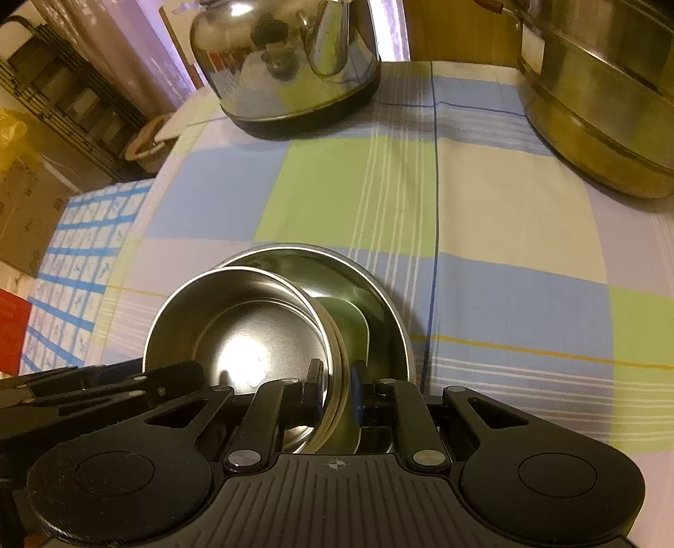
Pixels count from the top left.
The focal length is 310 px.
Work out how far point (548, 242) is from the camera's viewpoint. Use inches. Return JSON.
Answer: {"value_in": 9.2}
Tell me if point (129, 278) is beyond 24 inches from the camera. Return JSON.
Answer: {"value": false}
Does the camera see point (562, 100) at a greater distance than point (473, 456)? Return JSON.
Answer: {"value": true}
